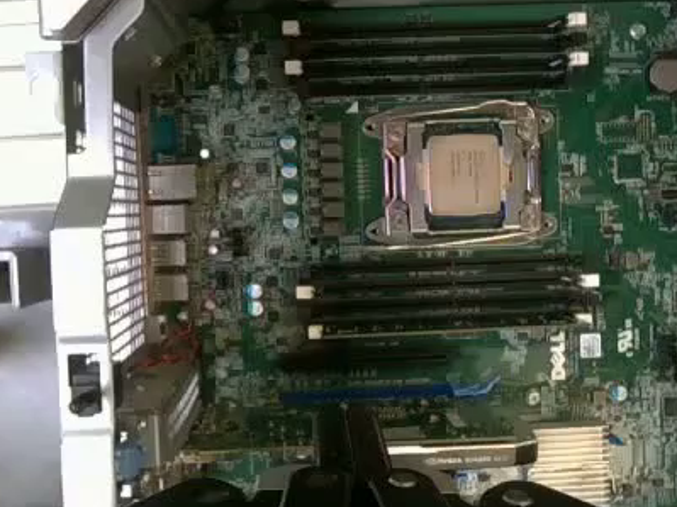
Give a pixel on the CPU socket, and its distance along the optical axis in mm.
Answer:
(462, 170), 353 mm

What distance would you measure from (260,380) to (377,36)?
19.4 centimetres

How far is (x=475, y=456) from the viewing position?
0.981 ft

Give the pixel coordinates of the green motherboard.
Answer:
(638, 150)

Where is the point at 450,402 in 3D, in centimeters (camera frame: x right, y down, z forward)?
(5.6, 7.6, 34.7)

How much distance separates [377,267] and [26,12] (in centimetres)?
24.5

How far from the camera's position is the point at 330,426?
0.458 feet

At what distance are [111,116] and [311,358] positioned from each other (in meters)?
0.186

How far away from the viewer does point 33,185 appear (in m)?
0.367

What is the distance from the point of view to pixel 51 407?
0.369 metres

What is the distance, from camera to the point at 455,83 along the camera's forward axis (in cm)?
35.5

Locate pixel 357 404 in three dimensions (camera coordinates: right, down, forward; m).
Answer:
(0.009, 0.078, 0.350)

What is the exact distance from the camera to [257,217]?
1.164 ft

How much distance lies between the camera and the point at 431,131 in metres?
0.354

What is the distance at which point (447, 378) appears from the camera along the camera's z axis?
0.366 metres

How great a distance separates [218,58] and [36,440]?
0.236m
